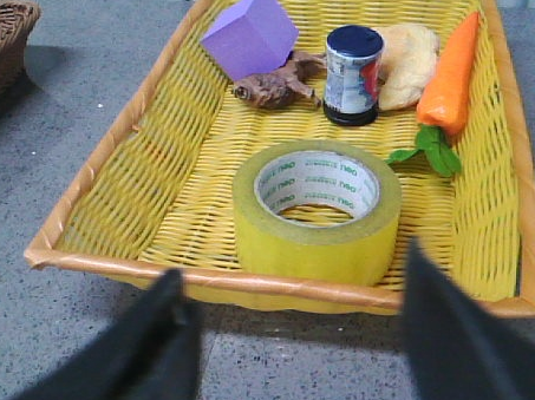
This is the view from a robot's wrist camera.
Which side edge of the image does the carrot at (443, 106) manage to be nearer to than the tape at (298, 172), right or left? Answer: Right
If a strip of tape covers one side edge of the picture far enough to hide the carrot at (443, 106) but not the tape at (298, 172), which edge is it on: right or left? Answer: Right
